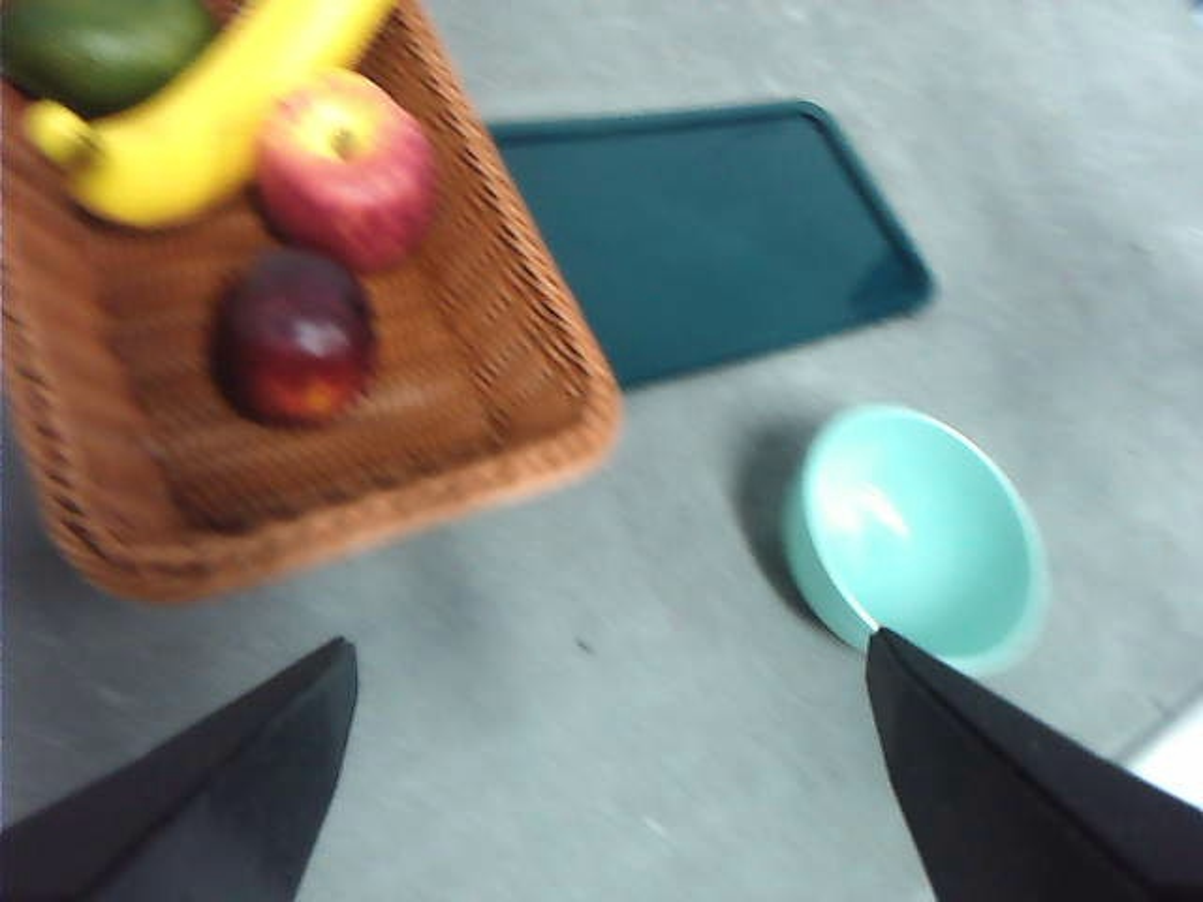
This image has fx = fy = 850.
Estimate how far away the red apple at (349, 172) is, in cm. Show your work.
True size ~ 6.8 cm
Edge pixels: (293, 239), (403, 111)
Apparent size = sqrt((403 - 293)**2 + (239 - 111)**2) = 169 px
Depth = focal length * true size / apparent size = 850 * 6.8 / 169 = 34.2 cm
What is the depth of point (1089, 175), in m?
0.663
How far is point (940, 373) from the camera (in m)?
0.510
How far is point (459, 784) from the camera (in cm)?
32.0
